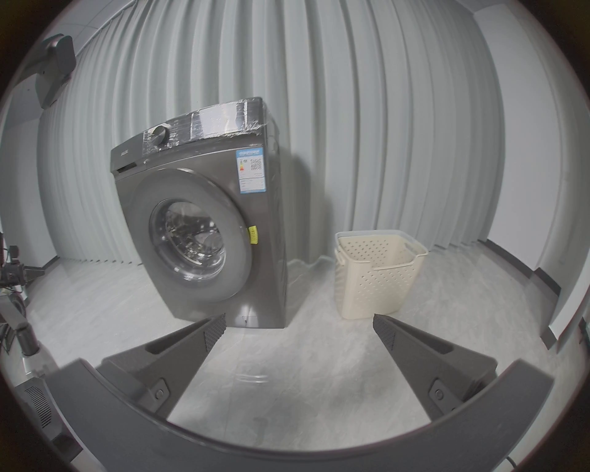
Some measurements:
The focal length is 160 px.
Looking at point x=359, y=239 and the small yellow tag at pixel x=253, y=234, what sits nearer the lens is the small yellow tag at pixel x=253, y=234.
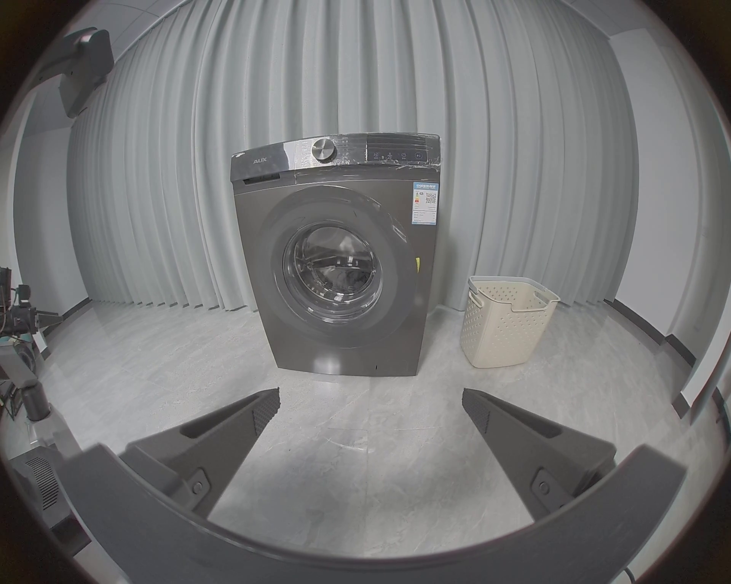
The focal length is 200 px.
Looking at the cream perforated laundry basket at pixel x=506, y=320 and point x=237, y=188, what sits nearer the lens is point x=237, y=188.
